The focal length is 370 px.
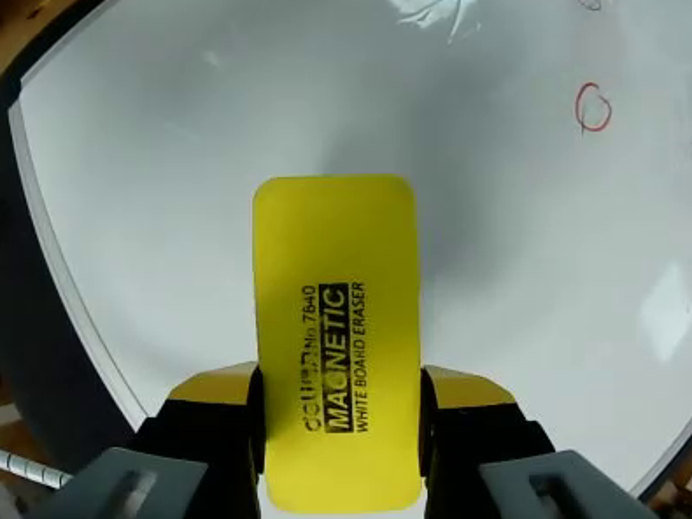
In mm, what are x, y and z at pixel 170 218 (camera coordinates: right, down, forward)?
(-102, -22, 197)

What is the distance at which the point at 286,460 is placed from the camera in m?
0.094

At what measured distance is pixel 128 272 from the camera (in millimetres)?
196

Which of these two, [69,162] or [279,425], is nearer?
[279,425]

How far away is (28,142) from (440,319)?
32.6 centimetres

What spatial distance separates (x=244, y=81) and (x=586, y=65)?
0.236 meters

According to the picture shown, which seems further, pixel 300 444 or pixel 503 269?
pixel 503 269

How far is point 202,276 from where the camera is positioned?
195 mm

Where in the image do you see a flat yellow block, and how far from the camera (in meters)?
(333, 309), 0.097 meters

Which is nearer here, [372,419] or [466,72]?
[372,419]

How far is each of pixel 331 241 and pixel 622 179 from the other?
213mm

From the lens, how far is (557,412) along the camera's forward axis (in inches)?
7.34

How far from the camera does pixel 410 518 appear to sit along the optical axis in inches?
7.34

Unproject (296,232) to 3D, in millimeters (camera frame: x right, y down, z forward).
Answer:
(-13, -7, 99)

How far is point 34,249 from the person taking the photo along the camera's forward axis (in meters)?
0.202

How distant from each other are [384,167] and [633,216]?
0.172 meters

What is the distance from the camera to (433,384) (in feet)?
0.306

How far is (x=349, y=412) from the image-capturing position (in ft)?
0.312
